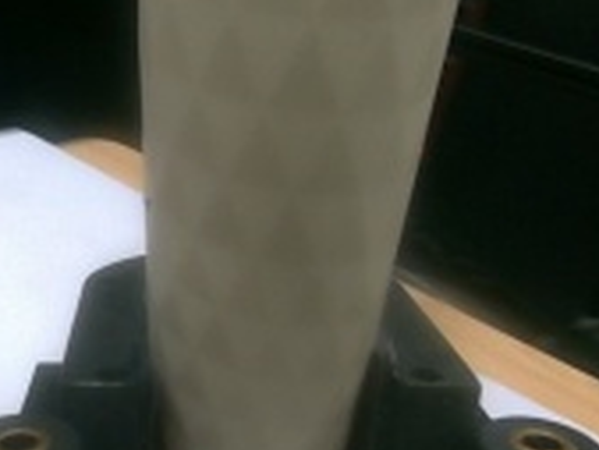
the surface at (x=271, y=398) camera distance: 2.9 inches
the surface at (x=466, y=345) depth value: 19.8 inches
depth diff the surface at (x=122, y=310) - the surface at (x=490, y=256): -71.2 inches
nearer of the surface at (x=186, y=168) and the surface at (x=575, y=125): the surface at (x=186, y=168)
